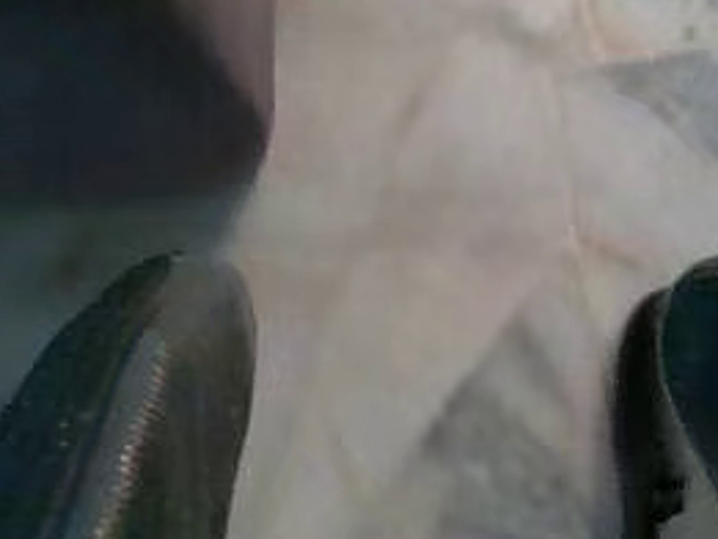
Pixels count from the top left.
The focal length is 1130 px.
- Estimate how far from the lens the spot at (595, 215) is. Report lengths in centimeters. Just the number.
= 65.5
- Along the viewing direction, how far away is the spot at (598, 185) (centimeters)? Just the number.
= 65.5
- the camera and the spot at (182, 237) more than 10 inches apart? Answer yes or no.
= Yes.
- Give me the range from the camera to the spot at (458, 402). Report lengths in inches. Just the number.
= 26.1
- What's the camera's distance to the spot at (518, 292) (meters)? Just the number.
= 0.659
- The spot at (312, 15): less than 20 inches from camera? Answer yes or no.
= No.
